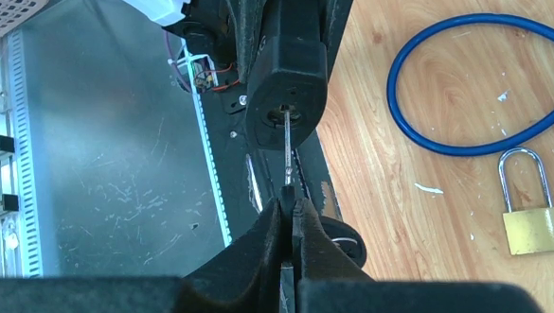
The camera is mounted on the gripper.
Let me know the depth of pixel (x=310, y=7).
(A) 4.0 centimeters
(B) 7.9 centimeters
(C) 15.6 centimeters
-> (C)
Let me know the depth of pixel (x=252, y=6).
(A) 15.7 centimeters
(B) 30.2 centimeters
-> (A)
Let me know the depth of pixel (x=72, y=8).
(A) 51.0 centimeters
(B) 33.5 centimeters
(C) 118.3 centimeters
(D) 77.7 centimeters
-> (D)
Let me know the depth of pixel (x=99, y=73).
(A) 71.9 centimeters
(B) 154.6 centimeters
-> (A)
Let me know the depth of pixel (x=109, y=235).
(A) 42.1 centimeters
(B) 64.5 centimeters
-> (B)
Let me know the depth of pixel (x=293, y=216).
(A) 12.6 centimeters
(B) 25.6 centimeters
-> (A)
